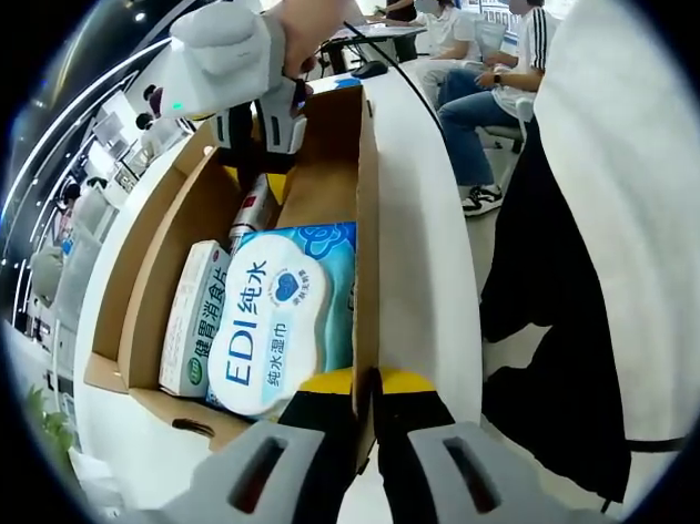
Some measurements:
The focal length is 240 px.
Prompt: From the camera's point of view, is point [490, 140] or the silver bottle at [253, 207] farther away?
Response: Point [490, 140] lies farther out.

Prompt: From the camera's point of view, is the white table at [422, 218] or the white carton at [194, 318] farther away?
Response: The white table lies farther out.

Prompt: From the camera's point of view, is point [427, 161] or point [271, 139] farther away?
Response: Point [427, 161] lies farther out.

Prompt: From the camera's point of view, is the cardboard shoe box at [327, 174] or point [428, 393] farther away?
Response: The cardboard shoe box at [327, 174] lies farther out.

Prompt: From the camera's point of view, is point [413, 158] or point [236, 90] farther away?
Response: Point [413, 158] lies farther out.

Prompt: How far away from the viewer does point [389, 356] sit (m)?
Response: The camera is 0.157 meters from point [389, 356].

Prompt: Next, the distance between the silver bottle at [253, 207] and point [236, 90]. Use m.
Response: It comes to 0.135 meters.

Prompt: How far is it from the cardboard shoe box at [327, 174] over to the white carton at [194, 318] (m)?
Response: My estimate is 0.206 meters.

